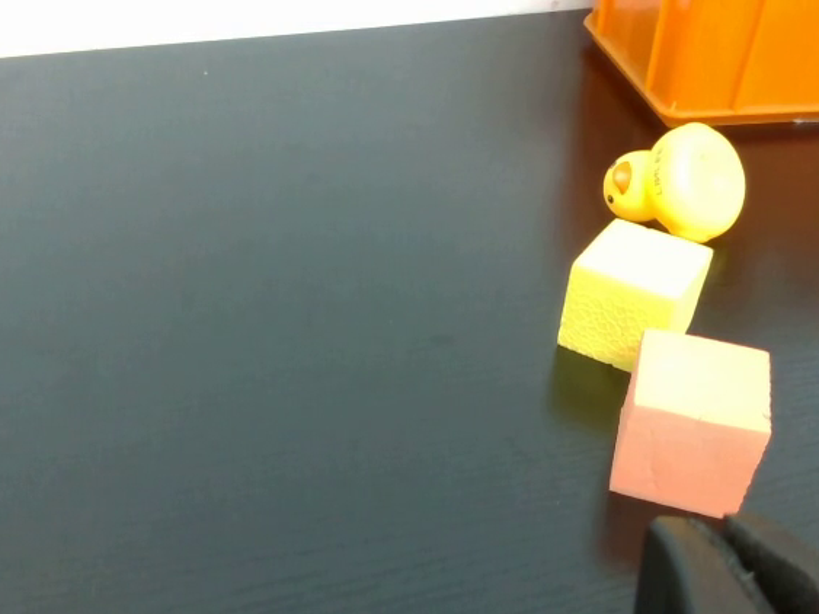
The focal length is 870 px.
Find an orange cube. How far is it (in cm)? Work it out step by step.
Pixel: (696, 419)
Edges: (678, 507), (713, 340)
Apparent span = √((713 − 678)² + (507 − 340)²) = 171 px
True span ≈ 4.7 cm
Distance from the camera = focal length × true span ÷ apparent span = 870 × 4.7 ÷ 171 = 23.9 cm
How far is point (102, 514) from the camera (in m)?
0.244
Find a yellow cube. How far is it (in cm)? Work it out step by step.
Pixel: (637, 278)
Edges: (609, 363), (652, 230)
Apparent span = √((652 − 609)² + (363 − 230)²) = 140 px
True span ≈ 4.6 cm
Distance from the camera = focal length × true span ÷ apparent span = 870 × 4.6 ÷ 140 = 28.6 cm
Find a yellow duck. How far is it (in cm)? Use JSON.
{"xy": [685, 184], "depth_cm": 31.9}
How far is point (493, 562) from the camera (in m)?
0.230
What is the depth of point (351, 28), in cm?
52.3
